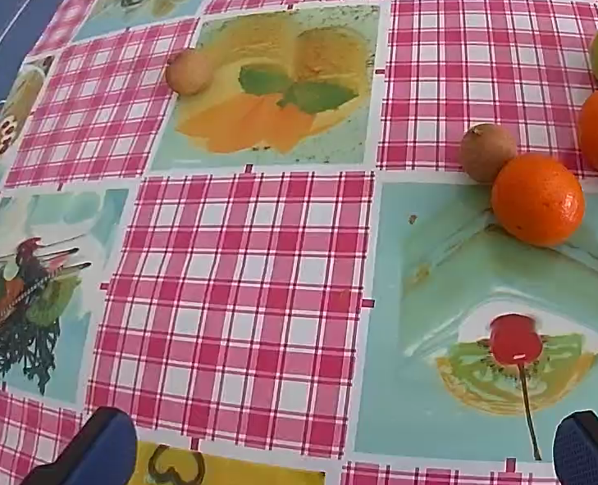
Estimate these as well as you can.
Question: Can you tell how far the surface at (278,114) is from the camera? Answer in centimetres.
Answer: around 25 centimetres

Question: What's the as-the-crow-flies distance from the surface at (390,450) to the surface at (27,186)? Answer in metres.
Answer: around 0.26 metres

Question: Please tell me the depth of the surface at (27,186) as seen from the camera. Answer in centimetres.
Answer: around 29 centimetres

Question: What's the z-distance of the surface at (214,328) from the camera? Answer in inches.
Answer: around 8 inches

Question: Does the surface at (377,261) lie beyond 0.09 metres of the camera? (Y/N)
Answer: Y

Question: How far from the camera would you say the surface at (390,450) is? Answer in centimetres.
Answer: around 17 centimetres

